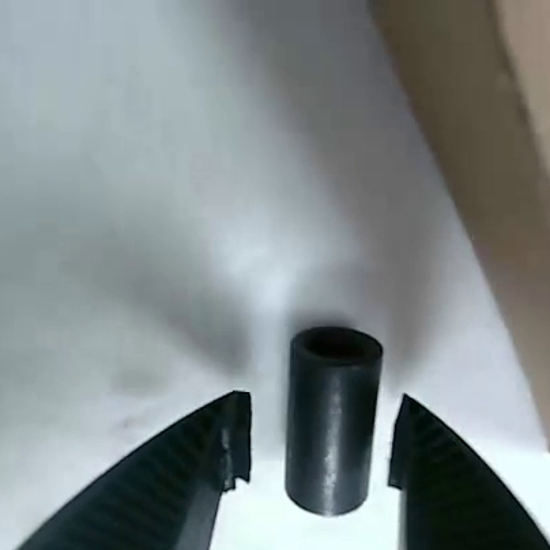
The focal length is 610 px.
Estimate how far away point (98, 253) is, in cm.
11.5
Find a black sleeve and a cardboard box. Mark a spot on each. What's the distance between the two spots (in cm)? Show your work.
Black sleeve: at (334, 410), depth ~ 10.9 cm
Cardboard box: at (494, 232), depth ~ 9.4 cm
Gap in the image plane ~ 3.8 cm
Depth gap = 10.9 - 9.4 = 1.5 cm
Distance = sqrt(gap in the image plane**2 + depth gap**2) = sqrt(3.8**2 + 1.5**2) = 4.1 cm
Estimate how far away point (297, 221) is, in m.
0.112
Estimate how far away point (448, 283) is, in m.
0.117
